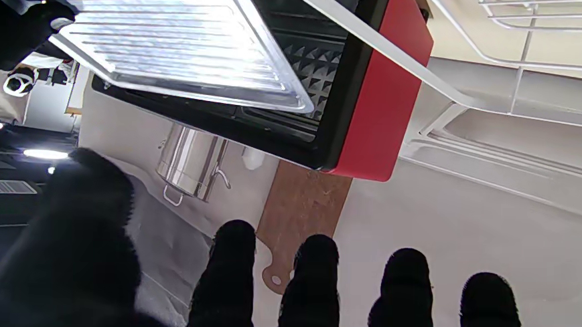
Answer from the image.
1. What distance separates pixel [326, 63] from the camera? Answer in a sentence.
The distance from the camera to pixel [326, 63] is 29.2 cm.
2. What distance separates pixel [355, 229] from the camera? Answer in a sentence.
The distance from the camera to pixel [355, 229] is 59.8 cm.
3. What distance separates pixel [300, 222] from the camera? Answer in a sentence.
The distance from the camera to pixel [300, 222] is 63.3 cm.
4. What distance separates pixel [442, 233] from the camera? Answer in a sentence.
The distance from the camera to pixel [442, 233] is 52.8 cm.
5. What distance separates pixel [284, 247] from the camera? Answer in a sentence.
The distance from the camera to pixel [284, 247] is 64.8 cm.
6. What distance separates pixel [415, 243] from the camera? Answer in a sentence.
The distance from the camera to pixel [415, 243] is 54.7 cm.
